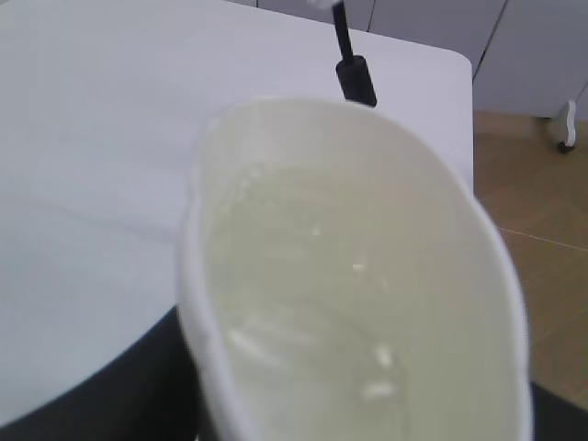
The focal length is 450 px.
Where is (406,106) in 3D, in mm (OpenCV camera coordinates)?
(128, -114, 518)

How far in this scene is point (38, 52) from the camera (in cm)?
51.7

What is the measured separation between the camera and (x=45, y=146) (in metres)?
0.411

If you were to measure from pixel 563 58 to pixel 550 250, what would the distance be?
0.744m

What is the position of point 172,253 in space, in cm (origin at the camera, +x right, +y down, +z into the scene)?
(-9.2, 3.6, 34.3)

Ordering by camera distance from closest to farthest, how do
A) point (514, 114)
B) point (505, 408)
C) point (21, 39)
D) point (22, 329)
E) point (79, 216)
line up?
point (505, 408), point (22, 329), point (79, 216), point (21, 39), point (514, 114)

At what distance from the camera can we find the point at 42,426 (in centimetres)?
6.4

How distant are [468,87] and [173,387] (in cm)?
56.2

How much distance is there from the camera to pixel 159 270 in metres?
0.331

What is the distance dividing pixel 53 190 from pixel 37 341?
0.137 m

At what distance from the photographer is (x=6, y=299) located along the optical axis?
0.995 ft

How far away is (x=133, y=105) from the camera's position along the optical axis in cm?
46.8

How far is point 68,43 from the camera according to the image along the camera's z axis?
53.8 cm

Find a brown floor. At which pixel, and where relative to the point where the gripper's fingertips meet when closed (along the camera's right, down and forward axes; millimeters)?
(542, 211), offset (846, -10, 1436)

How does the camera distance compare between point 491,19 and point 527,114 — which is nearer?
point 491,19

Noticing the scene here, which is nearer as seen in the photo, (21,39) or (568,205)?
(21,39)

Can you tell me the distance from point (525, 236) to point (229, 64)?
49.91 inches

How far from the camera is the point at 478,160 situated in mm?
1722
